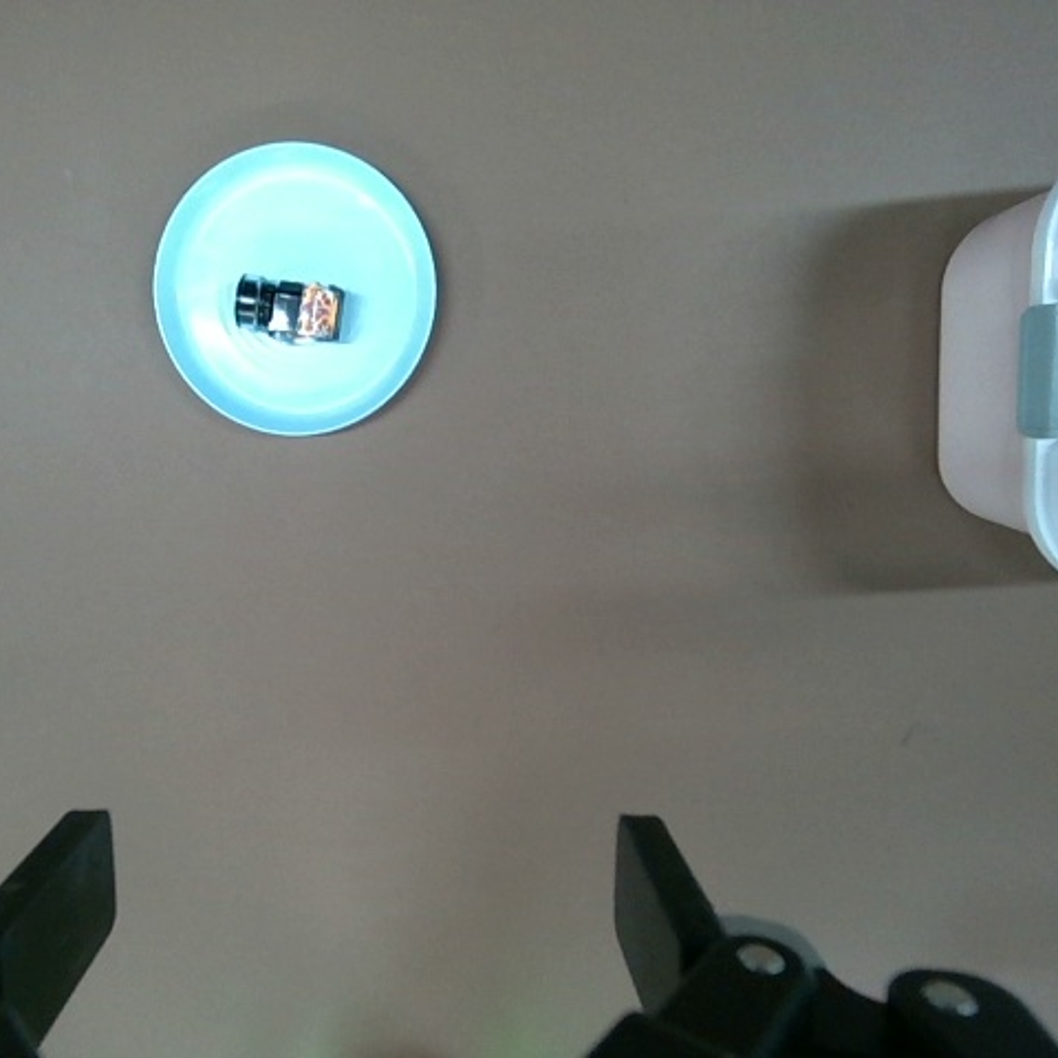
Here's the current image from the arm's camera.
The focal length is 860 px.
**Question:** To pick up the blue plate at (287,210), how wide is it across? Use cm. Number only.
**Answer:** 18.4

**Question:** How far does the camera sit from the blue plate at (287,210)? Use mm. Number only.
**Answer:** 555

